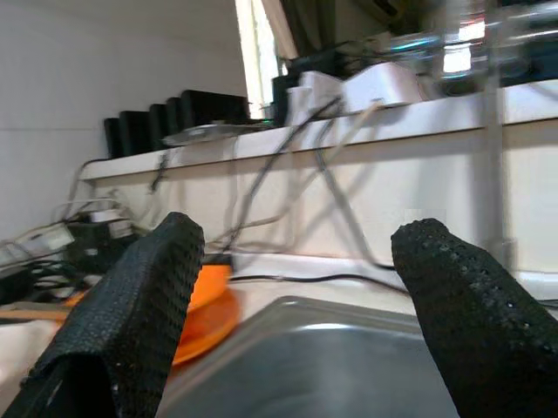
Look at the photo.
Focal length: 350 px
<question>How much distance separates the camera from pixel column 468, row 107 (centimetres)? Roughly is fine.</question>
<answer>35 centimetres</answer>
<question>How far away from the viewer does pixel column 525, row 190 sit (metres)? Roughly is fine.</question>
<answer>0.36 metres</answer>
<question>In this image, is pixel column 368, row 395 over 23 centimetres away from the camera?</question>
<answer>yes</answer>
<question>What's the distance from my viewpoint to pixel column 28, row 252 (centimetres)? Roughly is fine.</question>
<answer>77 centimetres</answer>
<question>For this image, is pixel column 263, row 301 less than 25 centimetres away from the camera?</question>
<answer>no</answer>
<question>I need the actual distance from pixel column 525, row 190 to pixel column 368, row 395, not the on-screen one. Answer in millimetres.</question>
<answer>277 millimetres</answer>
